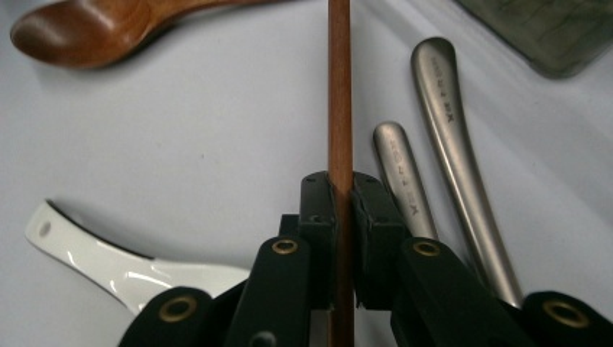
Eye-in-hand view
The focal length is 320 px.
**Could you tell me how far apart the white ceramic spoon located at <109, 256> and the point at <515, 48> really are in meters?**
Just about 0.177 m.

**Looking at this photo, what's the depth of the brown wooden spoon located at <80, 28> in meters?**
Roughly 0.149 m.

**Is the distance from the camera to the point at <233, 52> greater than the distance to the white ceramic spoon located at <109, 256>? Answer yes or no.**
Yes

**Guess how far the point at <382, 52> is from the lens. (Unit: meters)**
Approximately 0.136 m.

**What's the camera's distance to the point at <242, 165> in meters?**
0.131 m or so.

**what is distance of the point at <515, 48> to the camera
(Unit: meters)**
I'd estimate 0.126 m.

